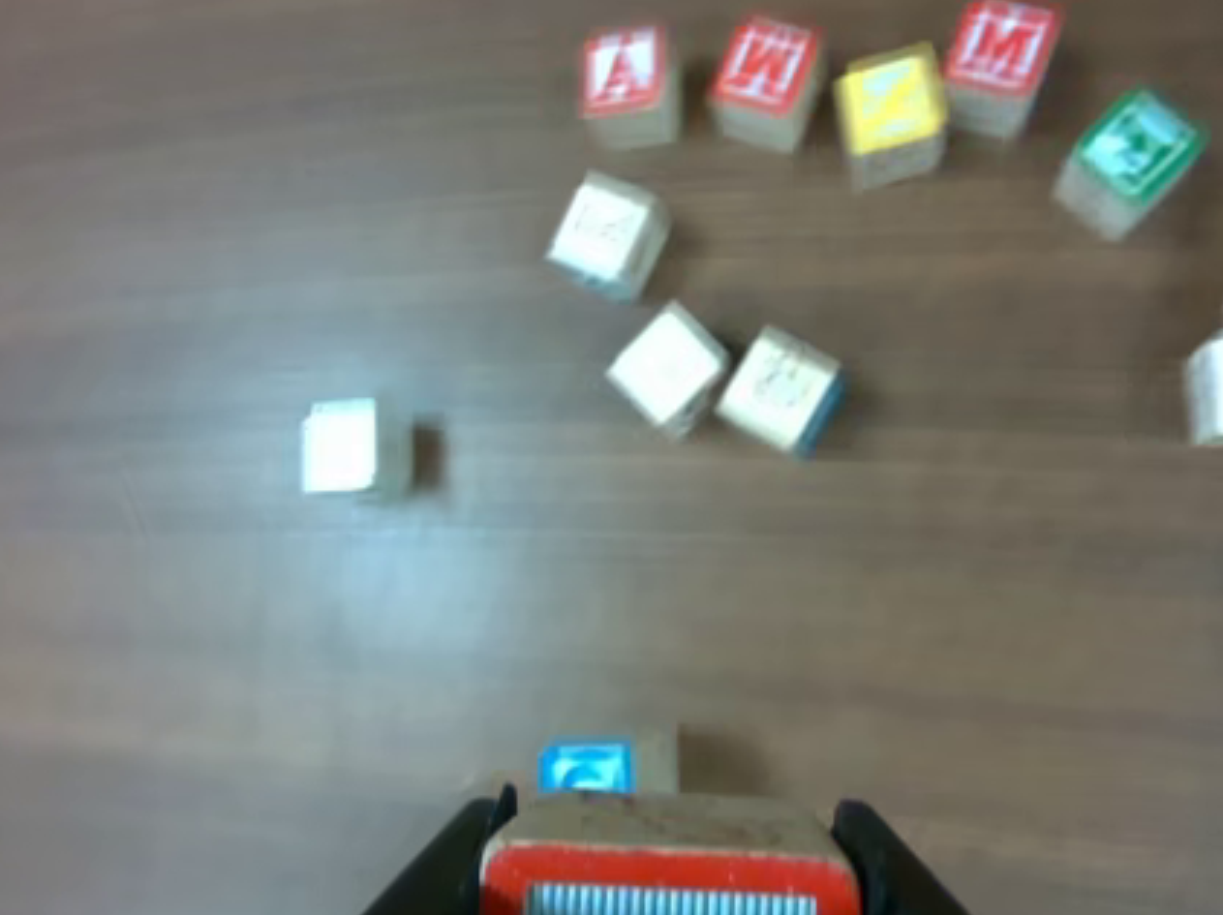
I'd like to know the width of the yellow-faced cube seen at (x=893, y=108).
[a] 2.1 inches
[b] 3.3 inches
[c] 1.4 inches
[d] 5.2 inches
[c]

How far is the yellow-faced cube seen at (x=893, y=108) from where the picture was taken?
[a] 23.8 inches
[b] 3.6 inches
[c] 12.7 inches
[d] 6.8 inches
[c]

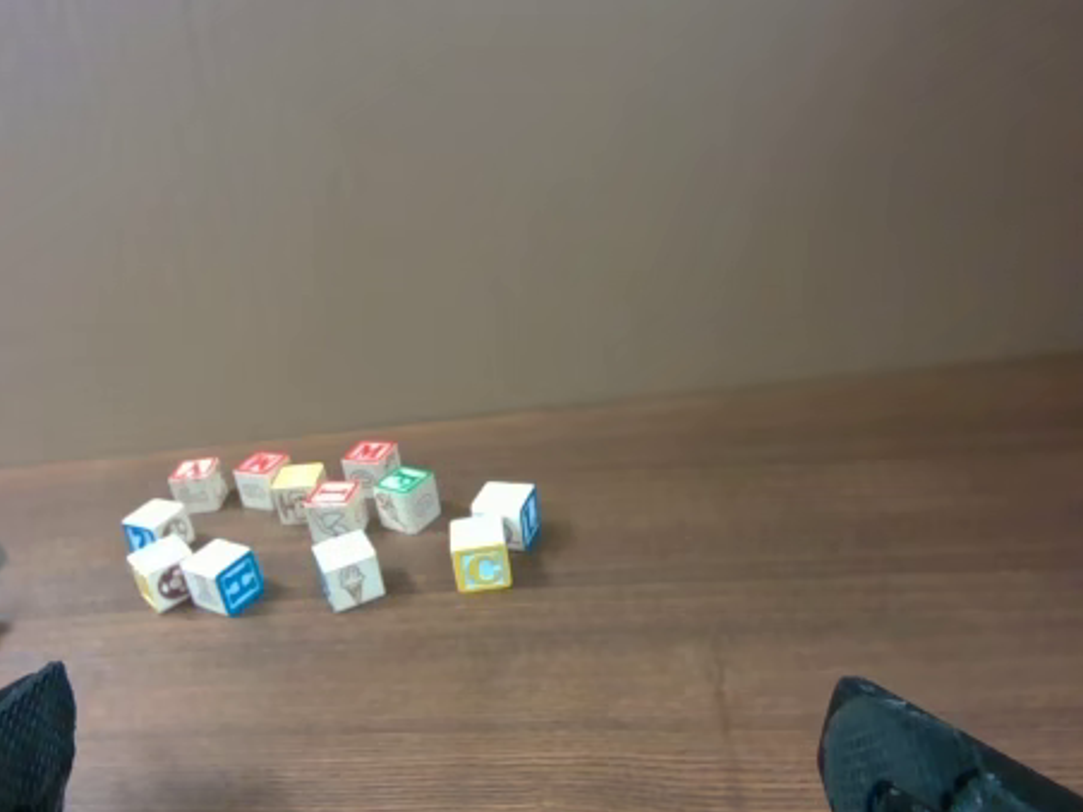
I'd like to know the width of the picture cube seen at (x=346, y=554).
[a] 4.5 inches
[b] 8.6 inches
[c] 1.2 inches
[d] 2.3 inches
[c]

How far is the picture cube seen at (x=346, y=554) from where the picture was taken?
[a] 53.5 inches
[b] 94.9 inches
[c] 30.2 inches
[d] 17.0 inches
[d]

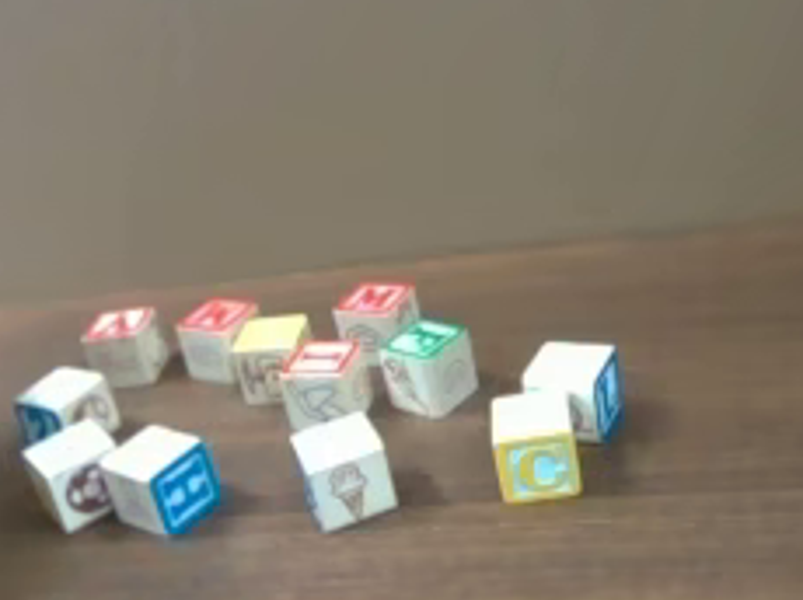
I'd like to know the width of the green-marked cube seen at (x=424, y=354).
[a] 1.6 inches
[b] 1.1 inches
[a]

How far is the green-marked cube seen at (x=424, y=354) from where the picture was taken?
[a] 19.3 inches
[b] 12.3 inches
[c] 30.3 inches
[a]

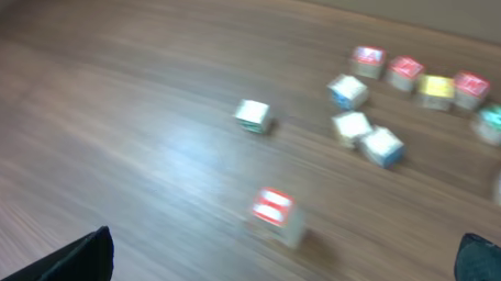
I'd like to know the width of the blue-marked cube seen at (x=381, y=146).
[a] 1.0 inches
[b] 1.9 inches
[c] 0.5 inches
[d] 3.7 inches
[b]

How far is the blue-marked cube seen at (x=381, y=146) from where the picture was taken?
[a] 16.4 inches
[b] 9.9 inches
[c] 27.0 inches
[d] 6.0 inches
[a]

